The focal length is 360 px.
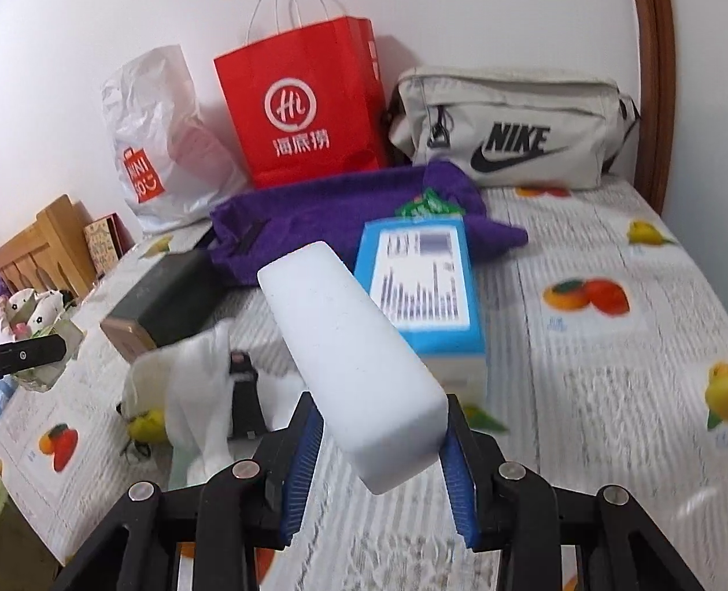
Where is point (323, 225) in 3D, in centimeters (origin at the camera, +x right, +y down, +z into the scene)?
(-5.4, -9.3, 46.3)

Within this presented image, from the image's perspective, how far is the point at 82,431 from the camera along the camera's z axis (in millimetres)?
259

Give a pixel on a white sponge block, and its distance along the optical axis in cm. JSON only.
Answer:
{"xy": [354, 359], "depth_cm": 10.6}

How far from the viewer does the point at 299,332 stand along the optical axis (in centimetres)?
11.6

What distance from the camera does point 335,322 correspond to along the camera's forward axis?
0.383 feet

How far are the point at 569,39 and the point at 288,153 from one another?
0.524m

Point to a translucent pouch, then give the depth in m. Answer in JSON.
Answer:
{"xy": [192, 376], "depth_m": 0.236}

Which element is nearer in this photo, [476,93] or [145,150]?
[476,93]

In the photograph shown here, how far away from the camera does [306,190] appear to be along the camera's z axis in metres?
0.521

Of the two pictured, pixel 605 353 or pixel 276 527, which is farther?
pixel 605 353

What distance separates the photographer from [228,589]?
0.040 meters

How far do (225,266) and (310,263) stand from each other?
0.271 m

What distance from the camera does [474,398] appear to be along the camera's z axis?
0.218 metres

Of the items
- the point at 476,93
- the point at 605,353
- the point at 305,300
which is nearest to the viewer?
the point at 305,300

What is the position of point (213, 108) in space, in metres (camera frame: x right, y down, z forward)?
(-0.305, -0.378, 0.602)

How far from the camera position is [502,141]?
1.400 ft

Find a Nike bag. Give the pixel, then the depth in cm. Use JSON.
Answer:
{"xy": [510, 133], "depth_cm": 41.9}

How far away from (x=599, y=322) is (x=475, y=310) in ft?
0.431

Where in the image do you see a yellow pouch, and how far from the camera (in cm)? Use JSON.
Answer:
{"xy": [146, 425], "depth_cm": 21.6}

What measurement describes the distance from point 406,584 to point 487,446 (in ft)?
0.413

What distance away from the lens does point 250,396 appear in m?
0.243
